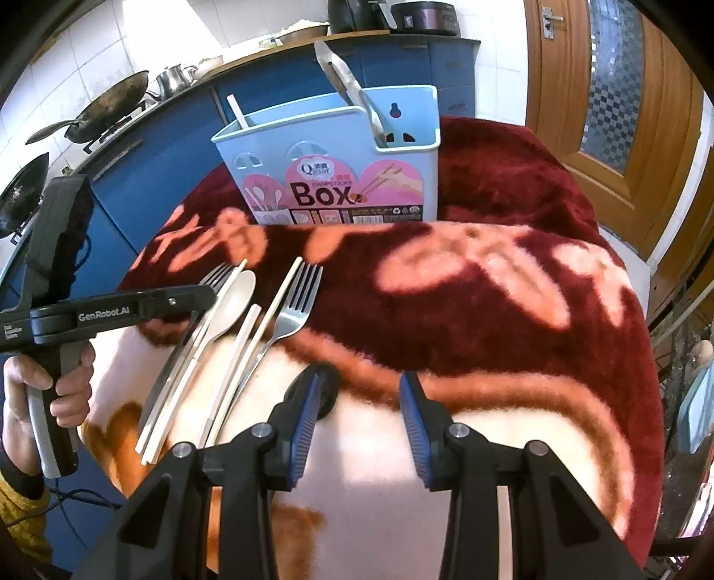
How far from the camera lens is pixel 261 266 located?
0.724ft

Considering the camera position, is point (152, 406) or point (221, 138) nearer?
point (152, 406)

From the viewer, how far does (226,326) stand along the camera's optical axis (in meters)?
0.183

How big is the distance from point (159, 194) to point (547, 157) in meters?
0.798

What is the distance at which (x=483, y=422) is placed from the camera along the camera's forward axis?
0.404 feet

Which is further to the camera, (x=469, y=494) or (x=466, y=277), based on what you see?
(x=466, y=277)

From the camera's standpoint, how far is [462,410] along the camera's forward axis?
5.09 inches

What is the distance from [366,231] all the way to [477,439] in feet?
0.607

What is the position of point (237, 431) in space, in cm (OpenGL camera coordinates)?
(-7.3, -7.4, -14.3)

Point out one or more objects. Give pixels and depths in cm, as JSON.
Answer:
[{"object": "black spoon", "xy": [328, 392], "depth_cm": 14.5}, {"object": "blue utensil box", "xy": [338, 179], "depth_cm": 19.9}]

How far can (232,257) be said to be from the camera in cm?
23.7

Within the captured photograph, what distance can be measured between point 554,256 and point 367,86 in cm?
88.2

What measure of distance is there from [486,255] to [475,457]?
0.519 feet

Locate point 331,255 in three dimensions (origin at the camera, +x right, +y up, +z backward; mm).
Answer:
(-21, 42, -211)

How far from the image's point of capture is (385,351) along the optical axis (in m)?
0.158

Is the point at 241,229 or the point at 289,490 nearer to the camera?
the point at 289,490

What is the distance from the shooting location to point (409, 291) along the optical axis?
0.180 metres

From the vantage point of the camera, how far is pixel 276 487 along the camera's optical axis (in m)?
0.065
